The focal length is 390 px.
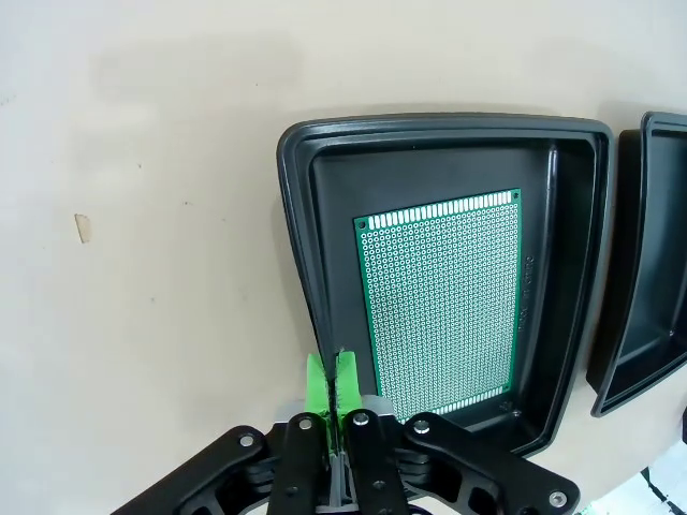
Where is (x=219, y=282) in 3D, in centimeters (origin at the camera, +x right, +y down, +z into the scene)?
(-4.9, 0.8, 14.8)

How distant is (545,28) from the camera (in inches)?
5.40

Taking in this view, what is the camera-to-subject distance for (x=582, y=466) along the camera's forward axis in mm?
274

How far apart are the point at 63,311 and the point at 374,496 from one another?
0.480ft

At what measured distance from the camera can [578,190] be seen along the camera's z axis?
146 millimetres

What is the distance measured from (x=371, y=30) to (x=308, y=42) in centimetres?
2.4

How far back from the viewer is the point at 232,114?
0.421 feet

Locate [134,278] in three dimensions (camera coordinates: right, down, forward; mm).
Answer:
(-83, 6, 140)

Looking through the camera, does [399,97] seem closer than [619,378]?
Yes

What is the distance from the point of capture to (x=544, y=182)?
0.509 ft

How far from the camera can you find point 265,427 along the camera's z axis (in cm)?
17.7

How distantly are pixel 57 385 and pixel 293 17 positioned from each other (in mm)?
195

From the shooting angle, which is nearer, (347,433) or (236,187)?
(347,433)

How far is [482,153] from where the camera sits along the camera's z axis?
0.472 ft

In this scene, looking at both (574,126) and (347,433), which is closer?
(347,433)

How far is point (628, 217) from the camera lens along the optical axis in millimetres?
161

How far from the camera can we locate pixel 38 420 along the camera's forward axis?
0.151m

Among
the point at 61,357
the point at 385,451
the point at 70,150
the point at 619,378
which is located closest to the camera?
the point at 385,451

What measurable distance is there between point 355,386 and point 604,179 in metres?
0.130

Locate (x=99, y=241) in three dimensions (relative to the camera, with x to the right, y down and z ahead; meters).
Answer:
(-0.096, -0.008, 0.132)

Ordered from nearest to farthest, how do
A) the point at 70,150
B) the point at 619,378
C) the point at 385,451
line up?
the point at 385,451 → the point at 70,150 → the point at 619,378

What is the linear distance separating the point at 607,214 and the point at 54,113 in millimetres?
228

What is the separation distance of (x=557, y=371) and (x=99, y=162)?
22.8cm
